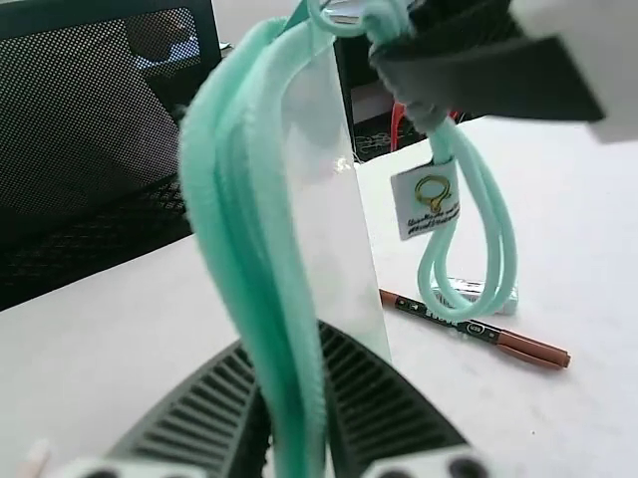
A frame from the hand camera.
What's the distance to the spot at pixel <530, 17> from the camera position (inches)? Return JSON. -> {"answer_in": 3.6}
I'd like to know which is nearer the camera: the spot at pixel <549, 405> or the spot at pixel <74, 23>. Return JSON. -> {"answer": "spot at pixel <549, 405>"}
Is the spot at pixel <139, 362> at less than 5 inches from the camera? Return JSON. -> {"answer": false}
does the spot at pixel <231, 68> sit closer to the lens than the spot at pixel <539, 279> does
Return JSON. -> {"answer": true}
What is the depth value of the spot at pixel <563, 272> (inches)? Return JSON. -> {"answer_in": 13.4}
